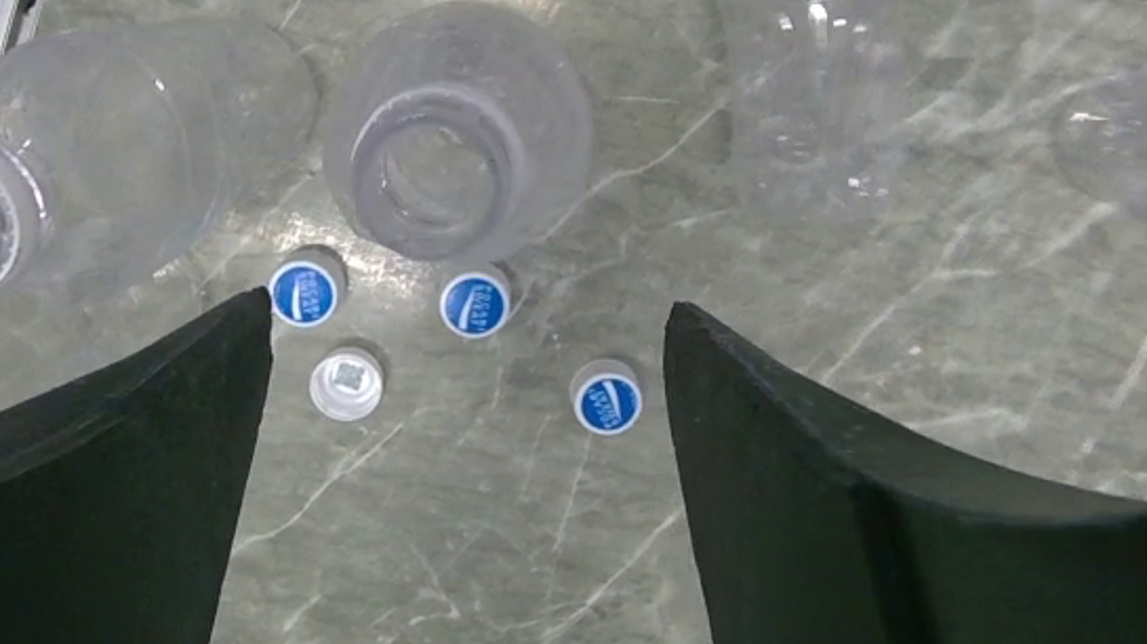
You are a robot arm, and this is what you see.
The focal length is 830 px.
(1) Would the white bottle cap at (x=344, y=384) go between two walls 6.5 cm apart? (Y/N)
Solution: Y
